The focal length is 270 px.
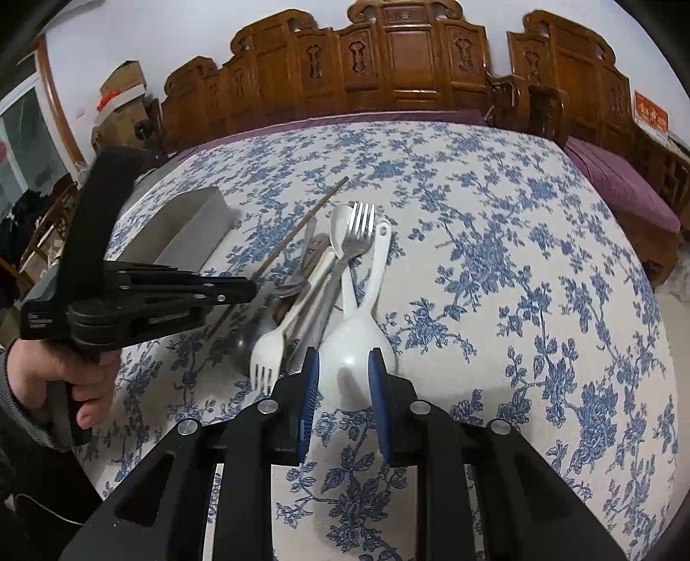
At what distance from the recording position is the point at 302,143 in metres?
0.512

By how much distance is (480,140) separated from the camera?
0.402 m

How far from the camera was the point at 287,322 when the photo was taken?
199 mm

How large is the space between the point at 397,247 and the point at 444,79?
111.3 cm

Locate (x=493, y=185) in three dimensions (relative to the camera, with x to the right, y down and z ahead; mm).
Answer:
(202, -143, 297)

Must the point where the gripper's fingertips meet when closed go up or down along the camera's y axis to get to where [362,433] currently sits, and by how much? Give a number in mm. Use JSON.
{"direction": "down", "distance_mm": 53}

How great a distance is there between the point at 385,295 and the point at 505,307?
0.331 feet

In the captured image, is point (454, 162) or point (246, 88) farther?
point (246, 88)

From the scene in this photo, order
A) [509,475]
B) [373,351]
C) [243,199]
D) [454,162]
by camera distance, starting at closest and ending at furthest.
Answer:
[509,475]
[373,351]
[454,162]
[243,199]

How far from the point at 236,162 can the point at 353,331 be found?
54.5cm

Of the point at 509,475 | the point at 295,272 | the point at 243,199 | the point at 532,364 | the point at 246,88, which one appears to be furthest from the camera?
the point at 246,88

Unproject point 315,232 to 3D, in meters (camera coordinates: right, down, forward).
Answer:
(-0.031, -0.064, 0.286)

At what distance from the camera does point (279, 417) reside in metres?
0.077

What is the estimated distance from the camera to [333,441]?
150 millimetres

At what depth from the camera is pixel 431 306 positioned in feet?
0.658

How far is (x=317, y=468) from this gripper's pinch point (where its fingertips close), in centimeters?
7.6

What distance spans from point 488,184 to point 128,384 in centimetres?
49.5

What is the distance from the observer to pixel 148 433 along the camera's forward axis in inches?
6.38

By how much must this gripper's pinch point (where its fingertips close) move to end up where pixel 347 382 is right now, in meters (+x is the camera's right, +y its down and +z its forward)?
(0.001, 0.022, 0.034)

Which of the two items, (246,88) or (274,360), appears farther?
(246,88)

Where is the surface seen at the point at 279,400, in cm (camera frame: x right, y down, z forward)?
(-2.3, 3.8, 8.6)

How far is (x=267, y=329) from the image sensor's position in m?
0.205

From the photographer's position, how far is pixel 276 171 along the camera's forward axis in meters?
0.427

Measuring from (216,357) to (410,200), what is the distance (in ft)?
0.872

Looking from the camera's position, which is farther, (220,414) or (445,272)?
(445,272)

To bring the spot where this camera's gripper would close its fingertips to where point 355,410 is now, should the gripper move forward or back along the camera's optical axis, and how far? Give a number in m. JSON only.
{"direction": "forward", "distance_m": 0.031}

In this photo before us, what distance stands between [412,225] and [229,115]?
157.5cm
